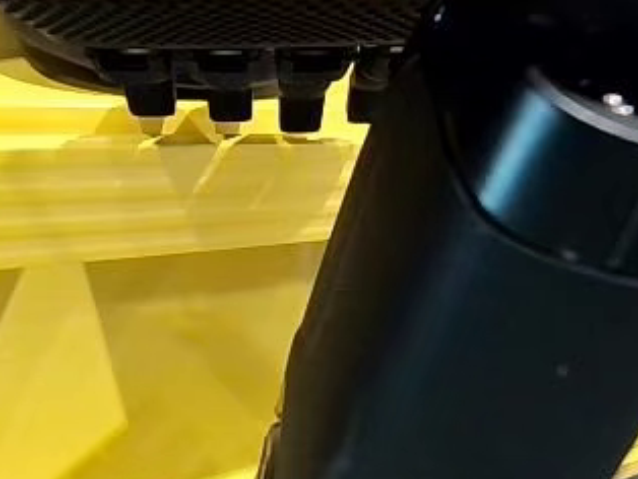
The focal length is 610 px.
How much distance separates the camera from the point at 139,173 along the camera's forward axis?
194 mm

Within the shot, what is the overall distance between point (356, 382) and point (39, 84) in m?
0.17

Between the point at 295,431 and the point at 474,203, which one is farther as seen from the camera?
the point at 295,431

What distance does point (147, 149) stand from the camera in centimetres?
18.9

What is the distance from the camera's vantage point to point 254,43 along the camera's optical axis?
8.4 cm

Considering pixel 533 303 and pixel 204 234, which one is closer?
pixel 533 303

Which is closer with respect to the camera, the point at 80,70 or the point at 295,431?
the point at 295,431

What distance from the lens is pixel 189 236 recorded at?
22.2 cm

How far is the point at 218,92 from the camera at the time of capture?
138mm

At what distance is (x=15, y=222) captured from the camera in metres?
0.19

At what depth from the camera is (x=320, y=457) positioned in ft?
0.23

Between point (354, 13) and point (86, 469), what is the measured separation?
48.2 cm

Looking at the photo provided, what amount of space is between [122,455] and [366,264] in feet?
1.57

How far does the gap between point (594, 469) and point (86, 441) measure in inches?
19.38

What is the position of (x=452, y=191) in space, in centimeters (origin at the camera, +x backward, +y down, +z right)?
(-5.3, -0.4, 1.1)

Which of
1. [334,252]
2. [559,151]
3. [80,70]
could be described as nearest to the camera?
[559,151]

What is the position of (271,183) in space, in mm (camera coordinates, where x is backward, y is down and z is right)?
(-220, -20, -18)

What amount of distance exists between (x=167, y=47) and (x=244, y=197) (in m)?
0.13

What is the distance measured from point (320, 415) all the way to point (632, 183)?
4.0 cm

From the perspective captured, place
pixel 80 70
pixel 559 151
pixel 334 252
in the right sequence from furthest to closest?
pixel 80 70 > pixel 334 252 > pixel 559 151

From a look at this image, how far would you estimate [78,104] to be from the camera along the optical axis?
182 mm

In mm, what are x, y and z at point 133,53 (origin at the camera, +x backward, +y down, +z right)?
(-102, -33, -33)

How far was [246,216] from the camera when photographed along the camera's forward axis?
0.23 metres
